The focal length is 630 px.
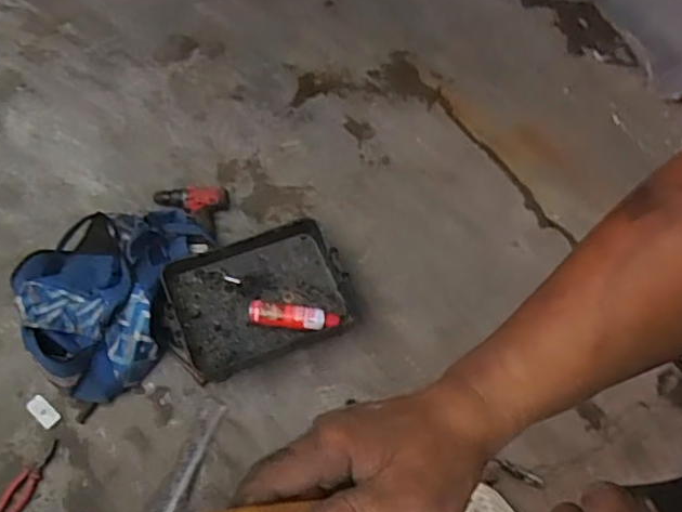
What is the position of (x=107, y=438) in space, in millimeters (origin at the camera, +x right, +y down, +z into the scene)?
(-506, 397, 1301)

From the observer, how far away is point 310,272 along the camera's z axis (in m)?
1.45

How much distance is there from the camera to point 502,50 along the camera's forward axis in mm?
1908

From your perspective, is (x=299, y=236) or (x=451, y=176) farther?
(x=451, y=176)

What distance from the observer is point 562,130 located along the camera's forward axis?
1.80m

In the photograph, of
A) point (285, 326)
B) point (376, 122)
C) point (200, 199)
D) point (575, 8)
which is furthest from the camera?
point (575, 8)

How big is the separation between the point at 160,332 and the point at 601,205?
3.661ft

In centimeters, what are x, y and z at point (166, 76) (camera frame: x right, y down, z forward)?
(-49.6, -50.6, 177.5)

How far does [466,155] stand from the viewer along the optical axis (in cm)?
172.6

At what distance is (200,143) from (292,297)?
50.7 cm

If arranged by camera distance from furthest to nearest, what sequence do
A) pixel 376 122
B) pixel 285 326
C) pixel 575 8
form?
1. pixel 575 8
2. pixel 376 122
3. pixel 285 326

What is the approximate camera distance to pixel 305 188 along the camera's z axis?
161.3 cm

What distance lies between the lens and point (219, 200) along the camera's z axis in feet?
5.07

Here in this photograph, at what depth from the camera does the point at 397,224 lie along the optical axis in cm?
157.8

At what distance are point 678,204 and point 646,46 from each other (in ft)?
5.30

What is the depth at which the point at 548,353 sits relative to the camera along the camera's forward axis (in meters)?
0.39

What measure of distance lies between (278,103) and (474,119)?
0.53m

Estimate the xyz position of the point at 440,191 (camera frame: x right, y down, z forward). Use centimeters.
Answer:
(24.0, -15.9, 164.8)

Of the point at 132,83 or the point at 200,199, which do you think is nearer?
the point at 200,199

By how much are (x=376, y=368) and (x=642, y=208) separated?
3.408ft

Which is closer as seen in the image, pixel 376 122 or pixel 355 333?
pixel 355 333

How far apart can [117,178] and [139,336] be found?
50.4 cm

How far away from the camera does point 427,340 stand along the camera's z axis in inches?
57.16
